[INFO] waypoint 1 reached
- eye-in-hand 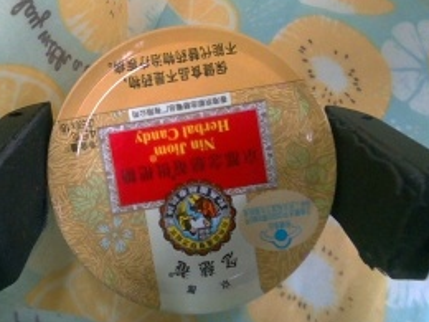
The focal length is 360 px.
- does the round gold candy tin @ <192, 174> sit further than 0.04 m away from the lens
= yes
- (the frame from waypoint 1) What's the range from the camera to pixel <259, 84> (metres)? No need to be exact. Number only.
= 0.08
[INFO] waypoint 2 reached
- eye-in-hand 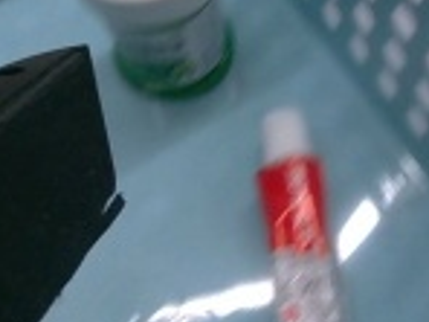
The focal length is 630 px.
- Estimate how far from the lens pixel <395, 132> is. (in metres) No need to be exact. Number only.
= 0.19
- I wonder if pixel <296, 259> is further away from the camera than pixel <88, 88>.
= yes
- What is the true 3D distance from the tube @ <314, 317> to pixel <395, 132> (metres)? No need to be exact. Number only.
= 0.07
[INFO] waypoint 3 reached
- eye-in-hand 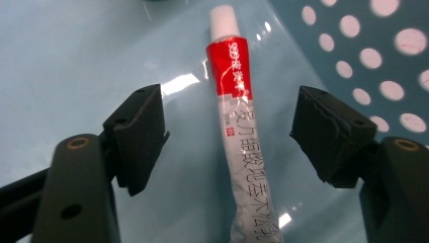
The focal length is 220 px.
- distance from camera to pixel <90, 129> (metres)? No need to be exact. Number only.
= 0.11
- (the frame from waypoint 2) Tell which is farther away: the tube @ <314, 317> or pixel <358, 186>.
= pixel <358, 186>
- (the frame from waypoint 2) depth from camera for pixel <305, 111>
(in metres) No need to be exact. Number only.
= 0.20
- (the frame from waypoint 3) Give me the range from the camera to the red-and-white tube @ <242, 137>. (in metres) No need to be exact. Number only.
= 0.10
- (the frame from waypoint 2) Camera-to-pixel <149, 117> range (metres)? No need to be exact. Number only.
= 0.21
